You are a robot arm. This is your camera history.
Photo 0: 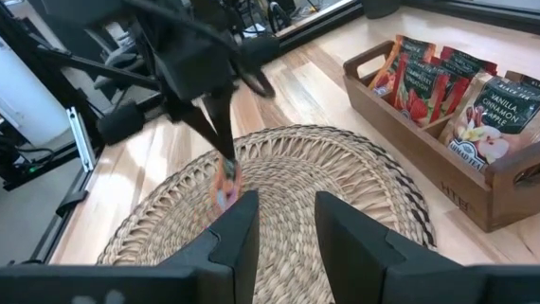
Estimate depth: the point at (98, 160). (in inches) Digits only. 25.1
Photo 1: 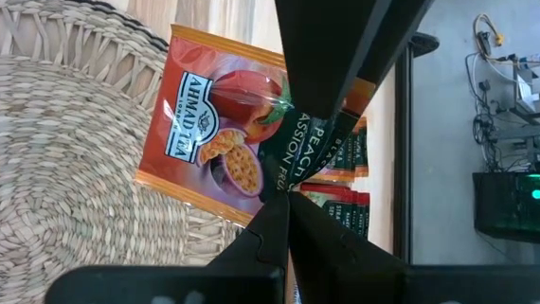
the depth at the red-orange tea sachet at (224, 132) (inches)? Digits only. 4.1
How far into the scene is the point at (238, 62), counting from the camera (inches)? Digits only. 4.0
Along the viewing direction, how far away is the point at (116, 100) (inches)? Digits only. 10.1
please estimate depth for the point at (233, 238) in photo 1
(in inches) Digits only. 12.3
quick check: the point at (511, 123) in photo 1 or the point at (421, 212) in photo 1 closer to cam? point at (421, 212) in photo 1
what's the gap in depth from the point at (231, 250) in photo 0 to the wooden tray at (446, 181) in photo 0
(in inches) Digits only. 7.3
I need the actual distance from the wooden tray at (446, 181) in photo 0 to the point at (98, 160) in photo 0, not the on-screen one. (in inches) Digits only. 25.0
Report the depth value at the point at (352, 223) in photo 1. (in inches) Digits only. 12.5
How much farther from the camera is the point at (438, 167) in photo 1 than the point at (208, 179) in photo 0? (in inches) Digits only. 70.6
